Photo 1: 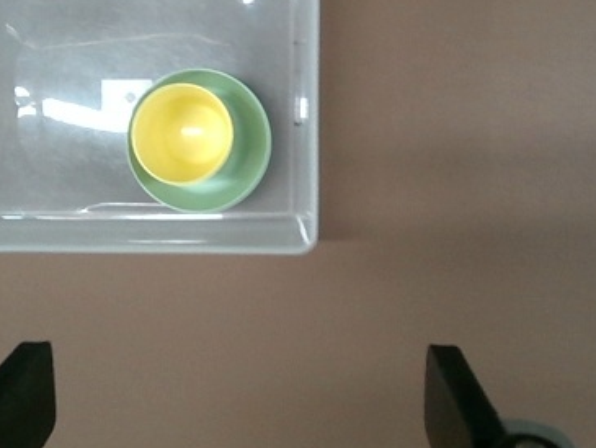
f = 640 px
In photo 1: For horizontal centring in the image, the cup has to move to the right.
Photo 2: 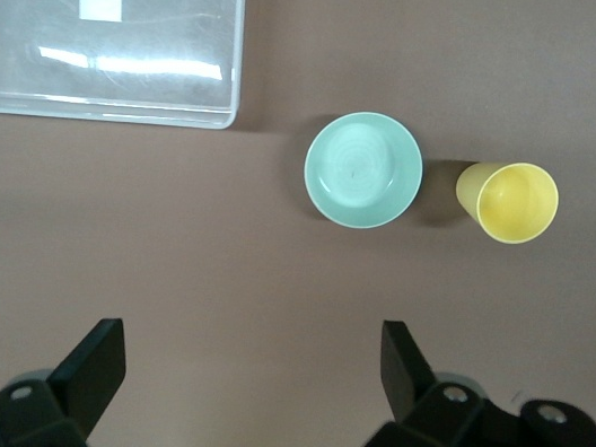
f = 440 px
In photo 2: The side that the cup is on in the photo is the right.
